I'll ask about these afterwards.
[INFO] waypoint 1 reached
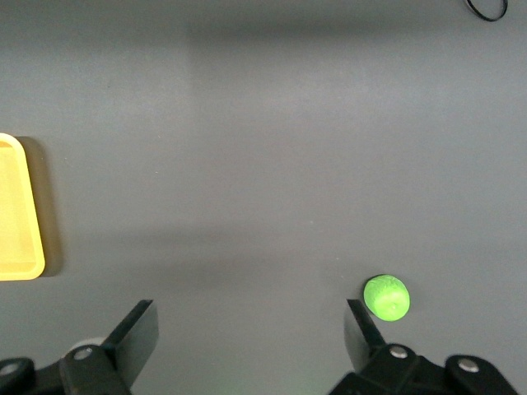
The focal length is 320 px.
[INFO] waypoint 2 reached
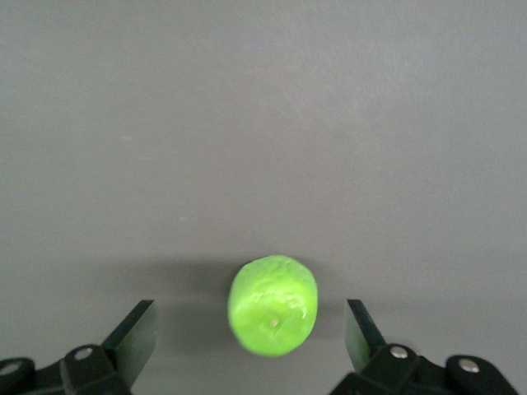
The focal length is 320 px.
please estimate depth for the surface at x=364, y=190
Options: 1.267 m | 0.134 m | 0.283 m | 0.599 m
0.283 m
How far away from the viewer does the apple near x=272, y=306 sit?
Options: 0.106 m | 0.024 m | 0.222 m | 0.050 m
0.222 m
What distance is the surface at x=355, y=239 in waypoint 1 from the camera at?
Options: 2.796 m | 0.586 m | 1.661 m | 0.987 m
0.586 m
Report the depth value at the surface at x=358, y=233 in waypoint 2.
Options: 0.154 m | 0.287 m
0.287 m
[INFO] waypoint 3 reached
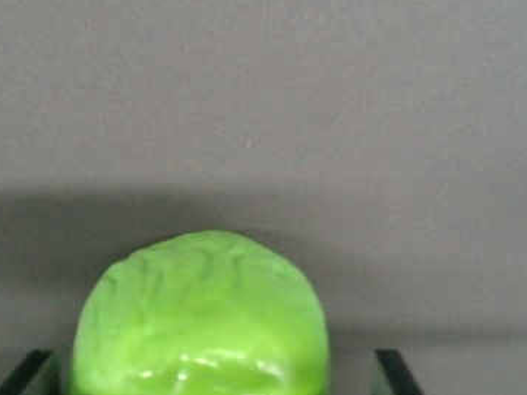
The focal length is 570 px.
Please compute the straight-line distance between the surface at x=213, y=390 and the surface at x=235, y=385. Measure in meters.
0.005 m
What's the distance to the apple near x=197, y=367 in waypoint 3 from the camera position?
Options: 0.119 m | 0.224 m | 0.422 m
0.119 m
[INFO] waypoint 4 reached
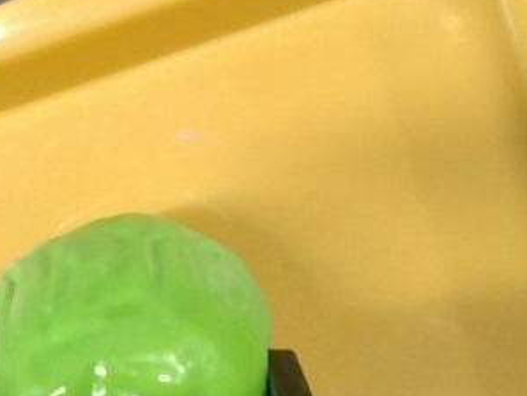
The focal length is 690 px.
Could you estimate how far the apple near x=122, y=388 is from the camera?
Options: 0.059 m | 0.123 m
0.123 m
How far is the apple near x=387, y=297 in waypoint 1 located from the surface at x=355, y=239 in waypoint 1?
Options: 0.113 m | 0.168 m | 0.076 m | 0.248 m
0.113 m
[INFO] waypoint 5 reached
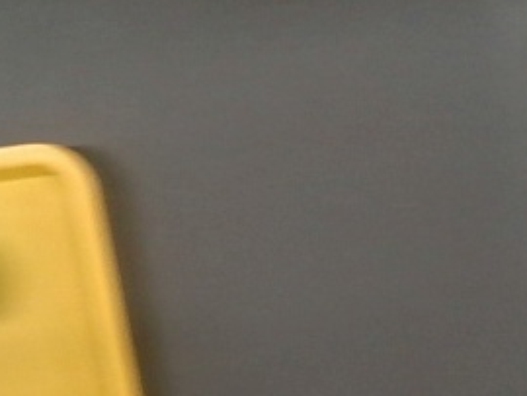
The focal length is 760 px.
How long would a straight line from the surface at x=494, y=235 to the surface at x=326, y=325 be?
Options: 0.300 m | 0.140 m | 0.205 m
0.140 m
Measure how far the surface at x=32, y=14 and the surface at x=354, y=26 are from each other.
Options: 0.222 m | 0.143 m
0.222 m
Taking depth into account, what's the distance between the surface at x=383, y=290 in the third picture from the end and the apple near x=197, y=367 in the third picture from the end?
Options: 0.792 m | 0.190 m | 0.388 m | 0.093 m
0.093 m
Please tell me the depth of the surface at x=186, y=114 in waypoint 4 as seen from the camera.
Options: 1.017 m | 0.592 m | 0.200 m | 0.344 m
0.200 m
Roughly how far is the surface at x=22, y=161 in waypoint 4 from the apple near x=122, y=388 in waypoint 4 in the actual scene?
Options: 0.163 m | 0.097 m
0.097 m
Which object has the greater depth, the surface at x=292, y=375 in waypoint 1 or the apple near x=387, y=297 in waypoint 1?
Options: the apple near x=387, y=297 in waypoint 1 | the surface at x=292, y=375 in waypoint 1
the surface at x=292, y=375 in waypoint 1
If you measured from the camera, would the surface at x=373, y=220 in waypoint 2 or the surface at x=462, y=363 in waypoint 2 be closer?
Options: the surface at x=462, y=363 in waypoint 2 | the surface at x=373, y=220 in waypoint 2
the surface at x=462, y=363 in waypoint 2
